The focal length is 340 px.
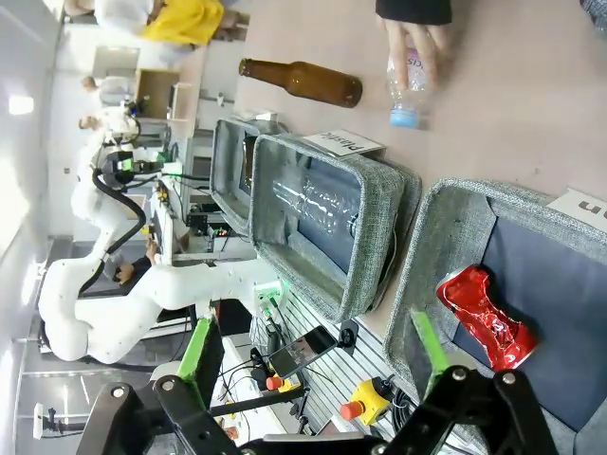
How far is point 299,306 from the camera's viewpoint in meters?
0.95

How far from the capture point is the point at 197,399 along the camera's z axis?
0.09 meters

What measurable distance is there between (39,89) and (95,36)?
106.7 cm

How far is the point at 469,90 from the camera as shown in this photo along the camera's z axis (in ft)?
1.13

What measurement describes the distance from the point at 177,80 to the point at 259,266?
1956mm

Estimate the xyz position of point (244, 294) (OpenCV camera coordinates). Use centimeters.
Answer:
(-17.5, 17.6, 98.3)

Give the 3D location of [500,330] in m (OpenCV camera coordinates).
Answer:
(0.184, 0.090, 0.277)

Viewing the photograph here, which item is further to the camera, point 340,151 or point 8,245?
point 8,245

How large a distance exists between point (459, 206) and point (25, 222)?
14.351 ft

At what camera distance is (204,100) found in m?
2.23

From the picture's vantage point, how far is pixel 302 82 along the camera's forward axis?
18.21 inches

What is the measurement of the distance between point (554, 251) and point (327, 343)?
0.55 meters

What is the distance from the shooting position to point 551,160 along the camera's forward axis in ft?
0.89

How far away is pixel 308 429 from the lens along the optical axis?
34.78 inches

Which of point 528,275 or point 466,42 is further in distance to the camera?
point 466,42

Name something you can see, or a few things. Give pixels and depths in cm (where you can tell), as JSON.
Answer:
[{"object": "crushed shiny red can", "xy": [484, 318], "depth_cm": 29.4}, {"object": "grey woven basket", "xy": [415, 247], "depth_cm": 32.5}, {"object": "small clear bottle", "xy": [405, 99]}]

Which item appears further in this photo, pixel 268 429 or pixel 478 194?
pixel 268 429

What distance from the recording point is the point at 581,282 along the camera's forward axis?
0.785 ft
